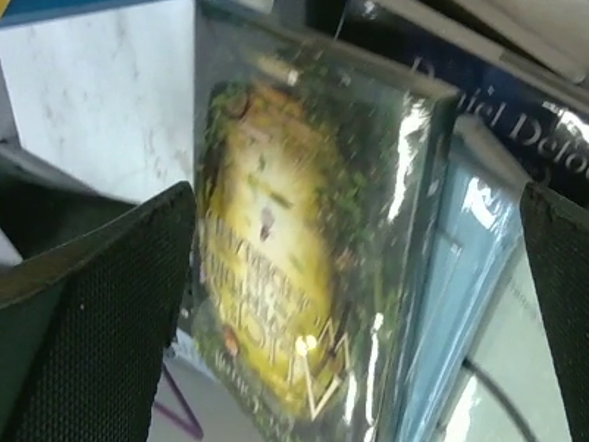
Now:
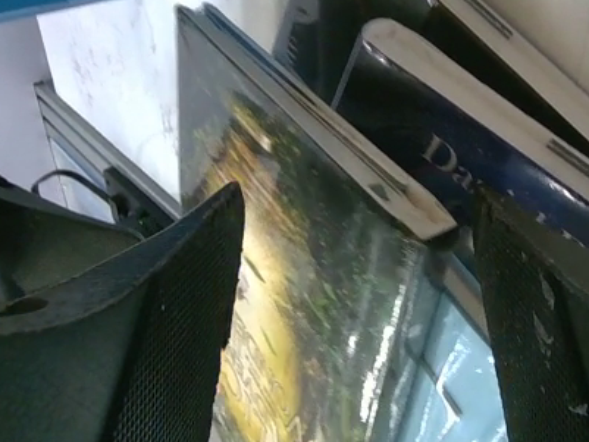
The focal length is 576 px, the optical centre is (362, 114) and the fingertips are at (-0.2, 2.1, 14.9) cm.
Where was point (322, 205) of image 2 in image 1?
[350, 106]
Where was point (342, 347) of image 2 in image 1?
[374, 221]
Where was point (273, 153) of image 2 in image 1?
[301, 82]
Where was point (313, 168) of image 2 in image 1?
[342, 78]
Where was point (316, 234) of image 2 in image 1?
[345, 134]
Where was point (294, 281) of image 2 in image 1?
[324, 188]
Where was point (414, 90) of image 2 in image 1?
[397, 24]
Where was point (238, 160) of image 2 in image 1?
[264, 105]
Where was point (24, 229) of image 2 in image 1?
[40, 211]
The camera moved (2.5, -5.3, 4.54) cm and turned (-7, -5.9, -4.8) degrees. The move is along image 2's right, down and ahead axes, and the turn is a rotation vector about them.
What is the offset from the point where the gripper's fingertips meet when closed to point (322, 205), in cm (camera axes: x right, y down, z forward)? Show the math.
In image 1: (350, 106)
Lens distortion: small
Corrected for the turn = (350, 106) rotated by (7, 5.9, 4.8) degrees = (413, 37)
Parallax in y = 37 - 205 = -168 px
Pixels from centre = 37 - 114 = -77 px
Depth = (focal length × move down - pixels from centre × move ahead) / parallax = (576 × (-5.3) - (-77) × 4.54) / (-168) = (-3052.8 - (-349.58)) / (-168) = -2703.22 / (-168) = 16.1 cm
Right of the camera = (x - centre x) × depth / focal length = (322 - 362) × 16.1 / 576 = -1.1 cm
Down from the camera = (y - centre y) × depth / focal length = (205 - 114) × 16.1 / 576 = 2.5 cm
Offset = (right, down, depth) - fingertips = (-1.1, 2.5, 16.1) - (-0.2, 2.1, 14.9) = (-0.9, 0.4, 1.2) cm
Between the fingers? maybe
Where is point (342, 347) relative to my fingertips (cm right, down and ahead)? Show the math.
In image 1: (374, 221)
Lens distortion: small
Corrected for the turn = (374, 221) rotated by (7, 5.9, 4.8) degrees = (427, 153)
Parallax in y = 153 - 347 = -194 px
Pixels from centre = 153 - 114 = 39 px
Depth = (focal length × move down - pixels from centre × move ahead) / parallax = (576 × (-5.3) - 39 × 4.54) / (-194) = (-3052.8 - 177.06) / (-194) = -3229.86 / (-194) = 16.6 cm
Right of the camera = (x - centre x) × depth / focal length = (342 - 362) × 16.6 / 576 = -0.6 cm
Down from the camera = (y - centre y) × depth / focal length = (347 - 114) × 16.6 / 576 = 6.7 cm
Offset = (right, down, depth) - fingertips = (-0.6, 6.7, 16.6) - (-0.2, 2.1, 14.9) = (-0.4, 4.6, 1.7) cm
Between the fingers? no
